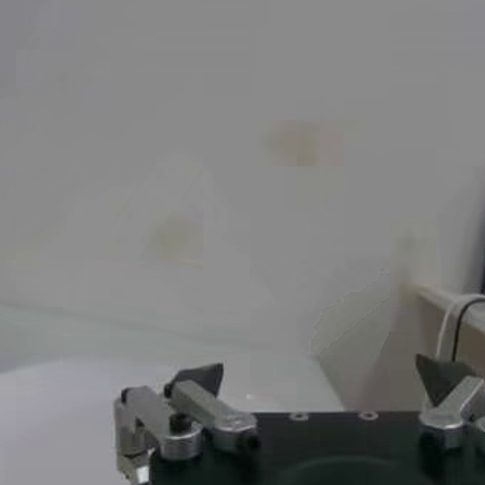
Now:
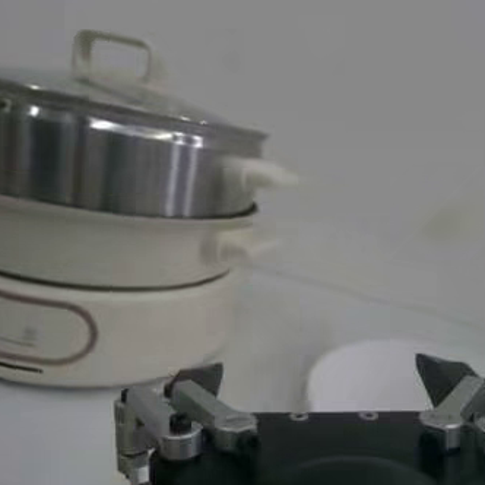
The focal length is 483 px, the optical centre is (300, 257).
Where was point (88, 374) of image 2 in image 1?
out of view
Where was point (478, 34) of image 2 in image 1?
[191, 47]
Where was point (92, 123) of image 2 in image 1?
out of view
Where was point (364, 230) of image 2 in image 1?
[82, 244]
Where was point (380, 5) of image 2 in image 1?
[88, 4]
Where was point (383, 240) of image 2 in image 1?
[104, 255]
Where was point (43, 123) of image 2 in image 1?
out of view
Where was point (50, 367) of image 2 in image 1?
out of view
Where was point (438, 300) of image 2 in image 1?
[168, 316]
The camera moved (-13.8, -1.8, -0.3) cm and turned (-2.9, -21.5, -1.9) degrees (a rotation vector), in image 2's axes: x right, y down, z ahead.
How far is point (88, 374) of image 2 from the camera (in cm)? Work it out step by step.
In image 1: out of view, so can't triangulate
Depth by eye ~ 37.2 cm
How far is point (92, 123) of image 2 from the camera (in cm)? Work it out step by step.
In image 1: out of view, so can't triangulate
Depth by eye ~ 31.4 cm
